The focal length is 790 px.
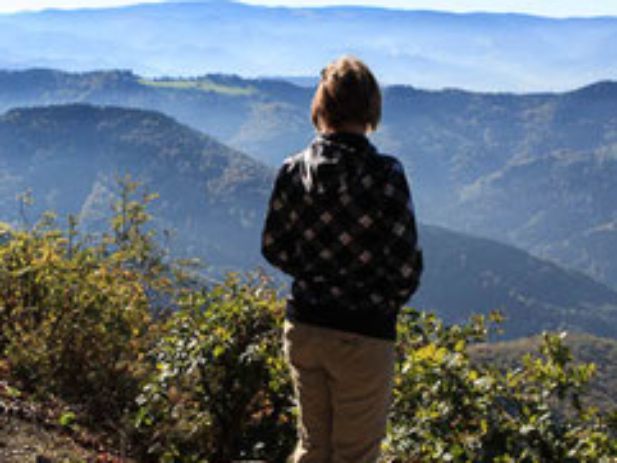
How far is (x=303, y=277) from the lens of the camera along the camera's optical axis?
4139 mm

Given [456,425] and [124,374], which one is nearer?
[456,425]

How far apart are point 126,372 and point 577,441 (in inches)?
184

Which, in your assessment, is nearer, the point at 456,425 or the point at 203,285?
the point at 456,425

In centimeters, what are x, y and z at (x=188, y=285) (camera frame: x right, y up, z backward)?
(-155, -68, -990)

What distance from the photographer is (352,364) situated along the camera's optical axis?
399 cm

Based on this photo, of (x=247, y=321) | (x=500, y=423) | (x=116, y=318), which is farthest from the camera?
(x=116, y=318)

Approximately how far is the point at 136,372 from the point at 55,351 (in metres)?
0.94

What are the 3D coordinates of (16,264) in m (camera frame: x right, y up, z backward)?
(-3.68, -0.43, -9.60)

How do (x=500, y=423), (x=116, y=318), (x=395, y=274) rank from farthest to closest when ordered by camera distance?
(x=116, y=318) > (x=500, y=423) > (x=395, y=274)

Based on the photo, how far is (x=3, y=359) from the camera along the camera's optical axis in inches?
353

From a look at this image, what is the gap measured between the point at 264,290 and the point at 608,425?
326 centimetres

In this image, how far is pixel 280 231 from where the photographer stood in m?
4.17

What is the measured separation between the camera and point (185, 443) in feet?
24.8

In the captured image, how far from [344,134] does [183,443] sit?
179 inches

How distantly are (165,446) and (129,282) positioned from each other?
91.4 inches

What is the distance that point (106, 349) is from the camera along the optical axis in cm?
858

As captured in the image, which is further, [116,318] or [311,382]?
[116,318]

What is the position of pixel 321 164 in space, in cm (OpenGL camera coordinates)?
(5, 34, -400)

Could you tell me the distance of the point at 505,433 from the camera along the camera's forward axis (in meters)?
6.20

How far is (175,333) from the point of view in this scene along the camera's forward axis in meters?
7.46

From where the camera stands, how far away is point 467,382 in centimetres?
622

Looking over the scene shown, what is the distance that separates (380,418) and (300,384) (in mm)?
446
